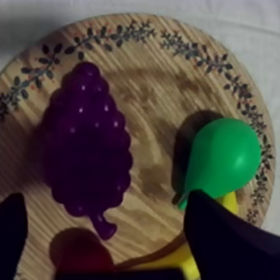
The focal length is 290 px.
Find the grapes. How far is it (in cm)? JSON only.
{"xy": [88, 141], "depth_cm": 20.7}
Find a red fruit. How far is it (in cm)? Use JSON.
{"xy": [79, 256], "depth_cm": 23.0}
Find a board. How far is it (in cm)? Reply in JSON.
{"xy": [162, 74], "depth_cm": 25.6}
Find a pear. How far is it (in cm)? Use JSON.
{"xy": [225, 156], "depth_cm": 22.3}
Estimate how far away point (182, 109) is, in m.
0.268
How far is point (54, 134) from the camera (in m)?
0.206
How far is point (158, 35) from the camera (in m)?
0.245
